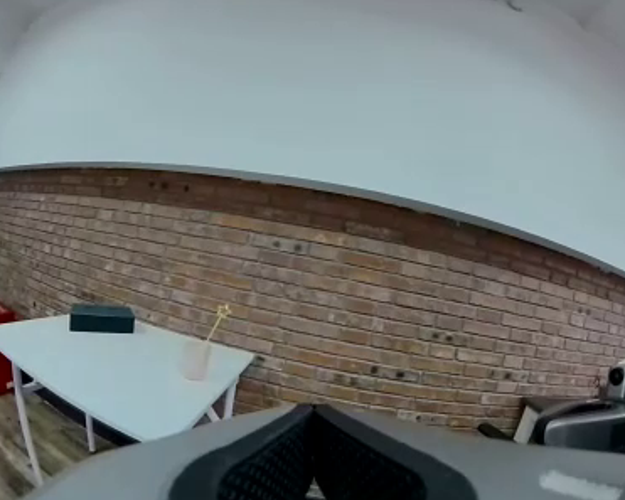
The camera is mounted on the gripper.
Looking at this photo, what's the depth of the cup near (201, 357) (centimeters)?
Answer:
Close to 63.1 centimeters.
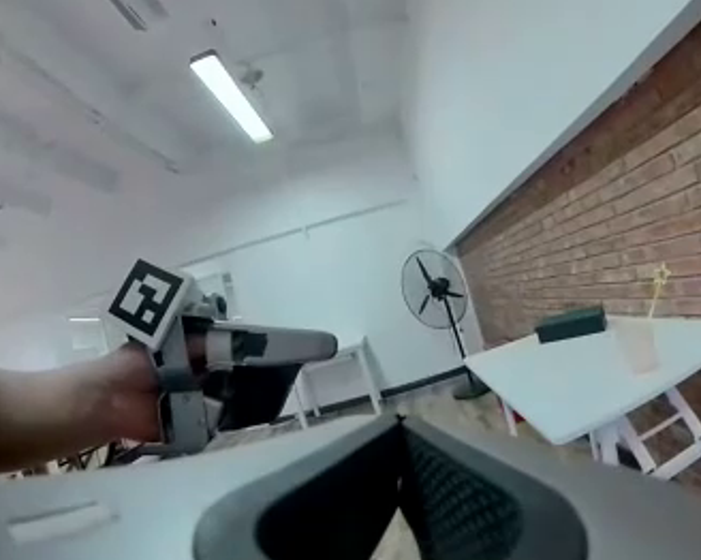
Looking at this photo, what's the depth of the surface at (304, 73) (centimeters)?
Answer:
Close to 258.4 centimeters.
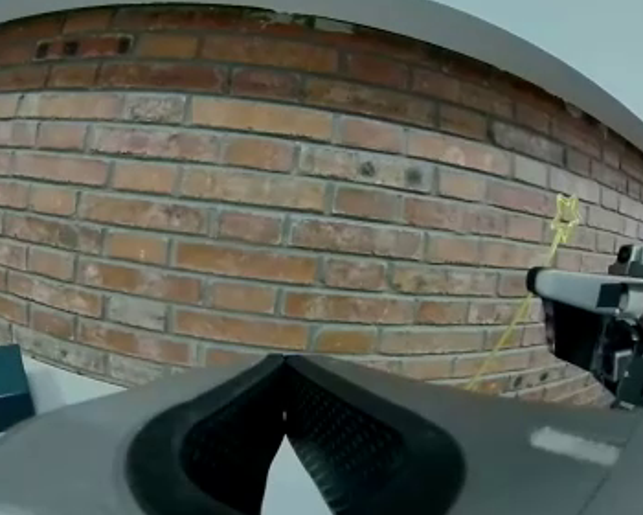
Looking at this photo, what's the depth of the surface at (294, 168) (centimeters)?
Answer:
Close to 41.7 centimeters.
